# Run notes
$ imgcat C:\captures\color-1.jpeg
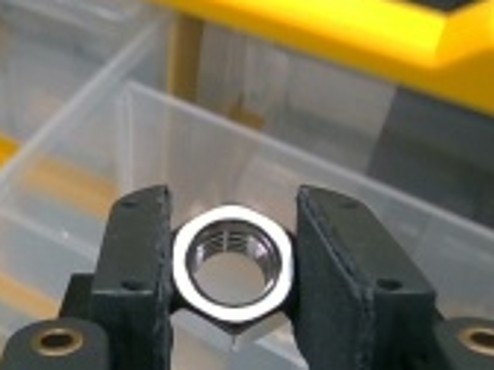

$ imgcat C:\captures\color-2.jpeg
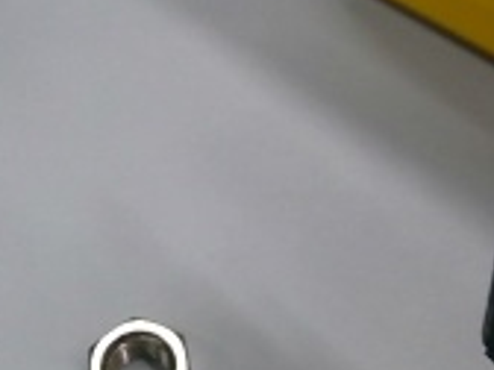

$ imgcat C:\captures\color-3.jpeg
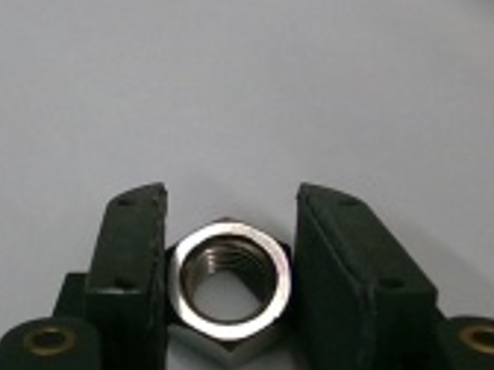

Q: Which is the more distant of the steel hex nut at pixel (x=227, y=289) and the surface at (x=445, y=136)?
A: surface at (x=445, y=136)
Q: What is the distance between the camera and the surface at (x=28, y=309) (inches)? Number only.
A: 4.3
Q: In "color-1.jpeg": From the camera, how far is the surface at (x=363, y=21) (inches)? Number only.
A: 5.2
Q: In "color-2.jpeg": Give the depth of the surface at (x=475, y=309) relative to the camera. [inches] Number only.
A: 6.0
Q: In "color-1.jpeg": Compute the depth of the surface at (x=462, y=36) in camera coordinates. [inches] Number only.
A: 5.0
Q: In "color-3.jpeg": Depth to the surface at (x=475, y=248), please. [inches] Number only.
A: 4.5
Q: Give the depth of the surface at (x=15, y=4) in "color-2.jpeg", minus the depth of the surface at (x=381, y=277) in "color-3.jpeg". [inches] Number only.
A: 5.7
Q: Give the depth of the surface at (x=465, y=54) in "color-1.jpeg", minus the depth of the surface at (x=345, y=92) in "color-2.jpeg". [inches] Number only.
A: -2.7
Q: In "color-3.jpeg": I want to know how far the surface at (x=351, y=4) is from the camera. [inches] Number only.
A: 5.8
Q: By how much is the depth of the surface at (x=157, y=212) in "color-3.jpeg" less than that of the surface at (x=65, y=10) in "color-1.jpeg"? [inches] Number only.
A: 2.8
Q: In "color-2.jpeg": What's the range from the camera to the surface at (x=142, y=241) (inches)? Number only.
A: 6.3
